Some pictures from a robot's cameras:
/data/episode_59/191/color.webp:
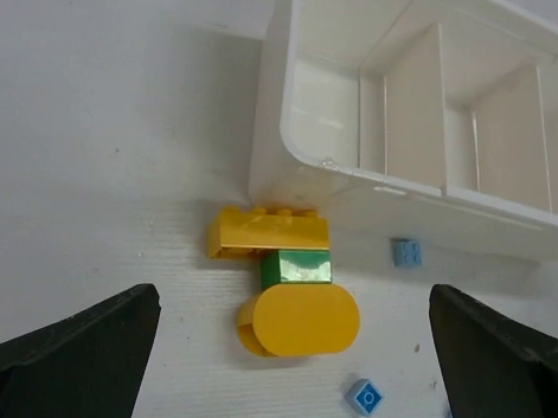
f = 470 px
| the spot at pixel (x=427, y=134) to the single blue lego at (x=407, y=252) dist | 8 cm |
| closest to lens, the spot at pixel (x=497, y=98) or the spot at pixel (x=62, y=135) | the spot at pixel (x=62, y=135) |
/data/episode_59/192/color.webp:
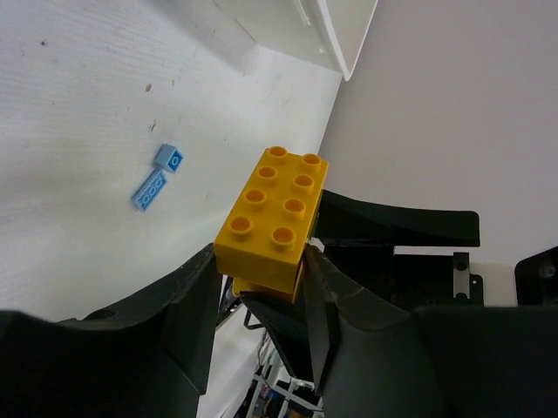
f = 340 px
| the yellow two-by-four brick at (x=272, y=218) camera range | 14 cm |
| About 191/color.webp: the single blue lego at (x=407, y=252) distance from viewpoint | 31 cm |
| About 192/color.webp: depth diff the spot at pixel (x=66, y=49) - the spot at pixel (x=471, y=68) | -50 cm |
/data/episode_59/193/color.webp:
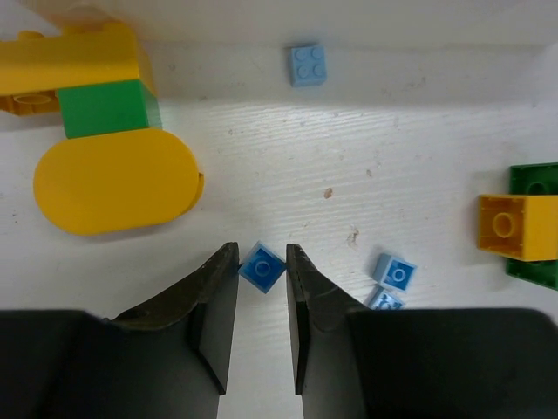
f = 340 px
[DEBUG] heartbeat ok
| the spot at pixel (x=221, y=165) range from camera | 17 cm |
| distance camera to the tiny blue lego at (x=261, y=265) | 14 cm |
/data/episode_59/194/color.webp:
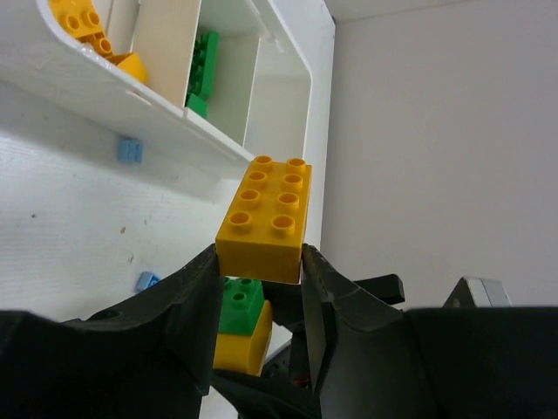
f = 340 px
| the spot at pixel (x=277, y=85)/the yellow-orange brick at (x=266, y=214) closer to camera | the yellow-orange brick at (x=266, y=214) |
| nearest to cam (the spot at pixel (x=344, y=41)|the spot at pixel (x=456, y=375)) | the spot at pixel (x=456, y=375) |
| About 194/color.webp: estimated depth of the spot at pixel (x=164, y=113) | 20 cm |
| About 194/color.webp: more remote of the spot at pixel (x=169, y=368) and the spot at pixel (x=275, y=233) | the spot at pixel (x=275, y=233) |
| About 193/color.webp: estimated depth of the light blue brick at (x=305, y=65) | 16 cm |
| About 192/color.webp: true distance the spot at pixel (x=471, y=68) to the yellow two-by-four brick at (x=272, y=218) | 71 cm |
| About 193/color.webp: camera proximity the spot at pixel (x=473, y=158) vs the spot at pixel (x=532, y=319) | the spot at pixel (x=532, y=319) |
